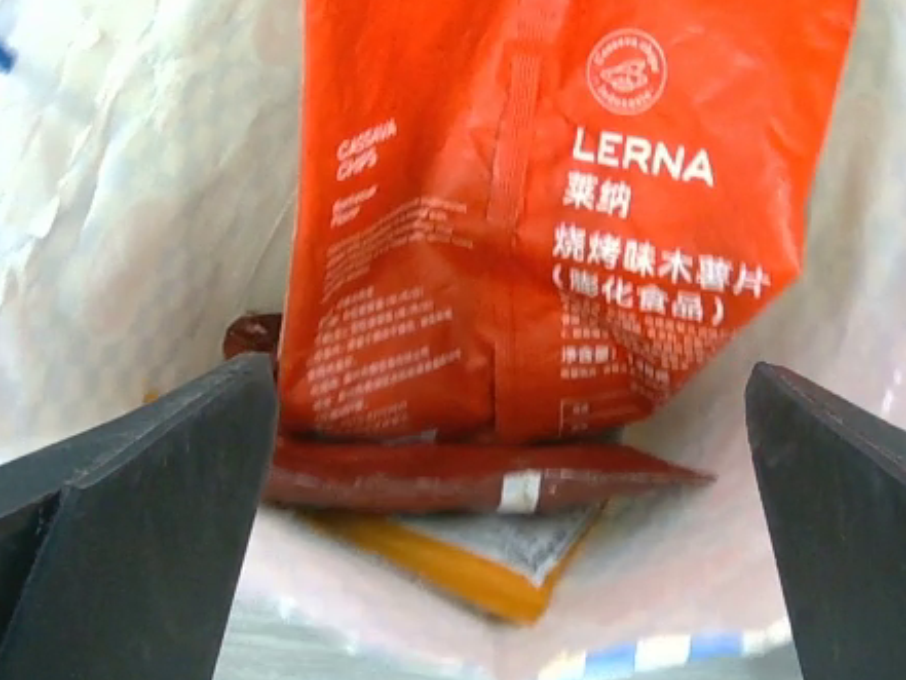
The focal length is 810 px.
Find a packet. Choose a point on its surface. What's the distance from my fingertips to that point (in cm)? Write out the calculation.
Where the fingertips would meet: pixel (508, 374), depth ≈ 14.9 cm
Packet: pixel (572, 68), depth ≈ 25.6 cm
Ahead = object depth − fingertip depth = 25.6 − 14.9 = 10.7 cm
Right of the fingertips ≈ 1.9 cm
Down from the fingertips ≈ -8.5 cm
Straight-line distance = √(ahead² + right² + down²) = √(10.7² + 1.9² + (-8.5)²) = 13.8 cm
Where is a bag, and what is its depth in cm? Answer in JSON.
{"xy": [101, 216], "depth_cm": 25.0}
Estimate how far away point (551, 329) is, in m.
0.301
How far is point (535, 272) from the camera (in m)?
0.284
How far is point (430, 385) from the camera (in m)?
0.301
